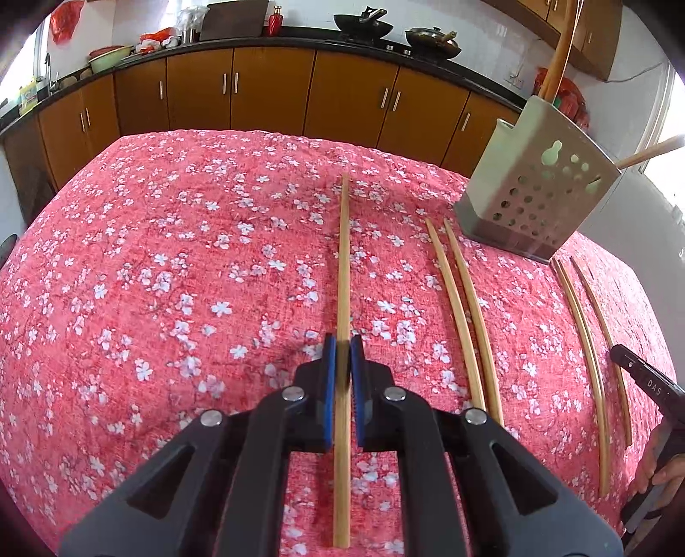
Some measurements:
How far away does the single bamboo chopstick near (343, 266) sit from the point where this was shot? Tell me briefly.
I'd estimate 16.1 centimetres.
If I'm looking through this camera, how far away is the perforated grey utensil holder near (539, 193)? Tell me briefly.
Maybe 17.0 centimetres.
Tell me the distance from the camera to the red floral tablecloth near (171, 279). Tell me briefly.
13.5 centimetres or so.
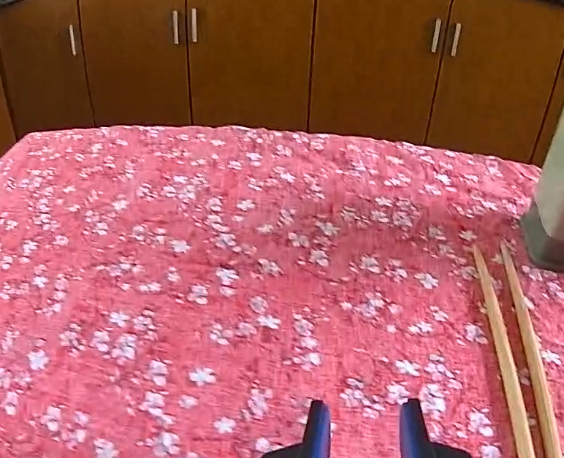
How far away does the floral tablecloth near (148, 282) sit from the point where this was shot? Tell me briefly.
I'd estimate 24.2 centimetres.
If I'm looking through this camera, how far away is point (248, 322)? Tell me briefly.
Maybe 21.7 centimetres.
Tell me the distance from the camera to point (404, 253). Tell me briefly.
25.8 centimetres or so.
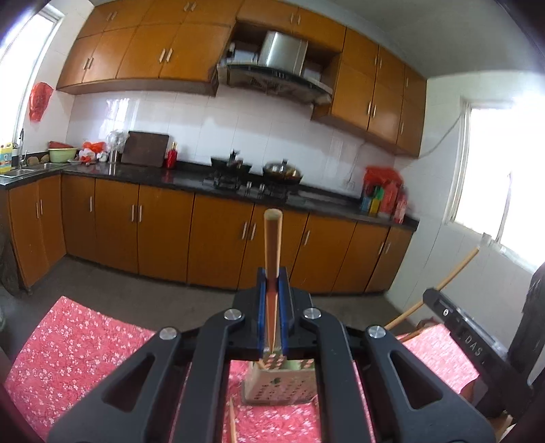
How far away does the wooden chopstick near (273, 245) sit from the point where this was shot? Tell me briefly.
I'd estimate 9.4 centimetres.
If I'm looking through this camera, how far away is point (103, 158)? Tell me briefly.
Maybe 136.9 centimetres.
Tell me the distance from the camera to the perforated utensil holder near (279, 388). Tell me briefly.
24.0 centimetres or so.
